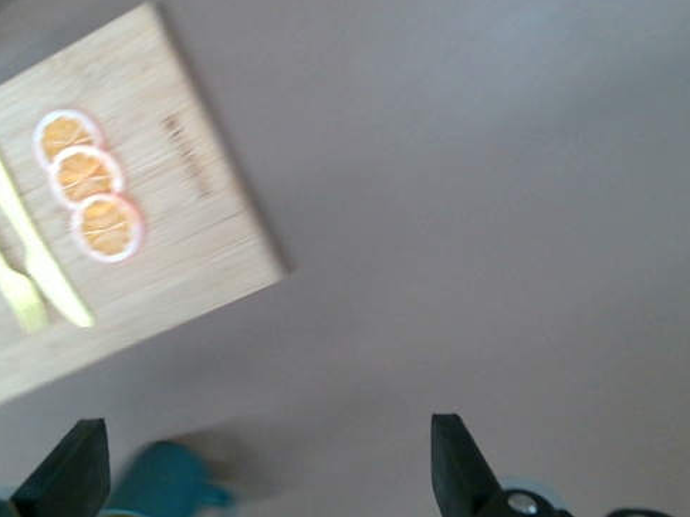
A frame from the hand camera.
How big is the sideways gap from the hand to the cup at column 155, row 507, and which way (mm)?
101mm to the left or so.
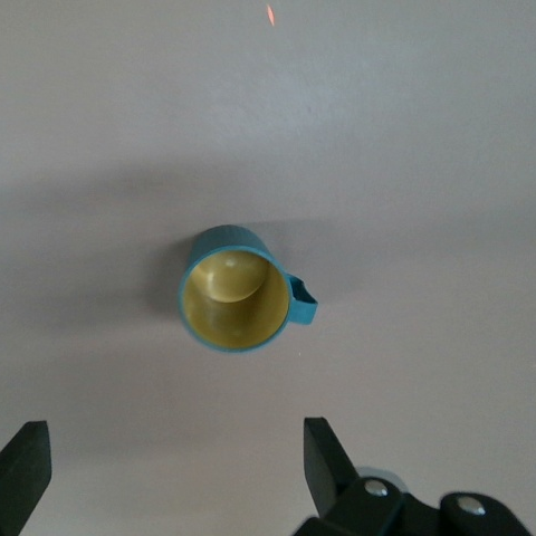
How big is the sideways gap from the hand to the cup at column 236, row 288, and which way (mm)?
41mm to the right or so.
